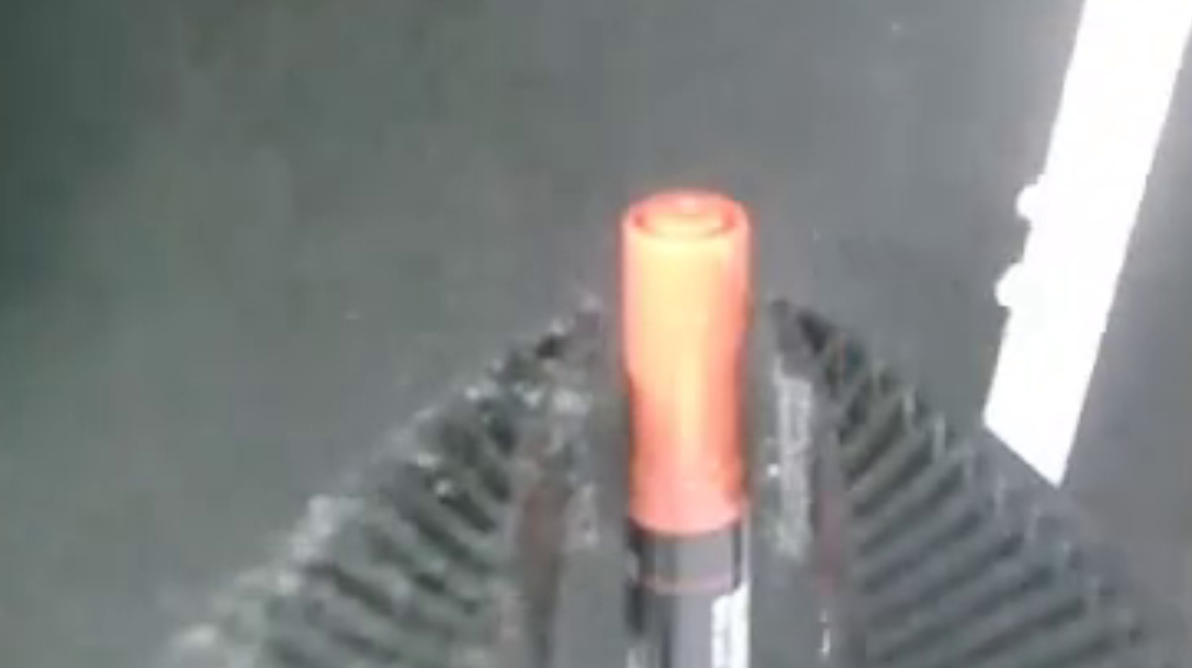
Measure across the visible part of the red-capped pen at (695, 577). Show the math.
Physical size ≈ 1.0 cm
Edge pixels: (630, 577), (745, 577)
Apparent size = 745 - 630 = 115 px
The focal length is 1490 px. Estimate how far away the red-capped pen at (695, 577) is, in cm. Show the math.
Distance from the camera = focal length · physical size / apparent size = 1490 · 1.0 / 115 = 13.0 cm
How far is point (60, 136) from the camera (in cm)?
18.9
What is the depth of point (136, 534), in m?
0.197
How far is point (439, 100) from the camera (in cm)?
19.6
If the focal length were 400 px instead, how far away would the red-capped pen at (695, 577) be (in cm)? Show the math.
Distance from the camera = focal length · physical size / apparent size = 400 · 1.0 / 115 = 3.5 cm
